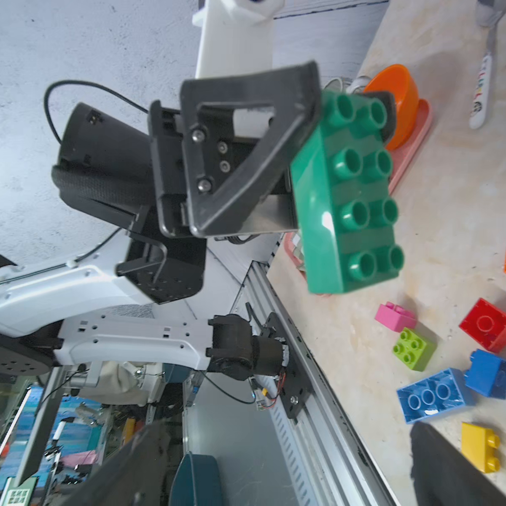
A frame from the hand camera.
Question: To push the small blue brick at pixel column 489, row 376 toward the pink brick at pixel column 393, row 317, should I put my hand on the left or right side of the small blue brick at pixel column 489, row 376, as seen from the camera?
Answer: Right

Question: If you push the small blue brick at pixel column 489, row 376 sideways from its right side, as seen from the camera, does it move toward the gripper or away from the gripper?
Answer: Toward the gripper

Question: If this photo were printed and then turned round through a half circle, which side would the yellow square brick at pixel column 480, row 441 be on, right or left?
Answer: Left

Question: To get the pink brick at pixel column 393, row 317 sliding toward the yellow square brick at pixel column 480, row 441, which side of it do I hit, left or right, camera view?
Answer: Left

